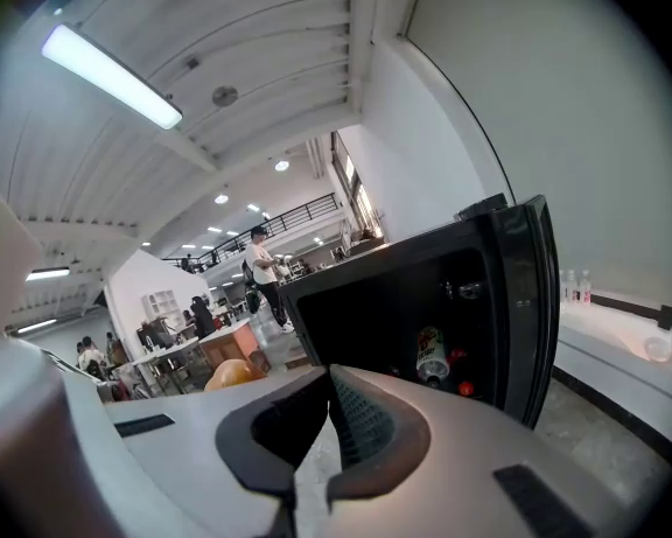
Calculate the distance from the point at 406,318 to the can at 429,353. Answer in mm.

About 183 mm

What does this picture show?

A wide-angle view past a gripper's dark jaws shows a black, box-like cabinet with a few items inside, in a large white indoor space with people in the background.

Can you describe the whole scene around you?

I'm in a bright, high-ceilinged room with white walls, long ceiling lights and an upper level with a dark railing. My gripper is in front of a black, box-like cabinet holding a green-and-red container and some small red things. Several people are standing or sitting near tables on the left, and clear bottles stand on a ledge at the right.

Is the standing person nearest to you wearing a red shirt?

No, the shirt is white.

Which one is farther, camera-wise: the point at 406,318 or the point at 239,124?

The point at 239,124

What is the distance between the camera and the can at 429,353? Answer in mm.

About 429 mm

In this image, which is closer: the point at 299,321 or the point at 387,251?

The point at 387,251

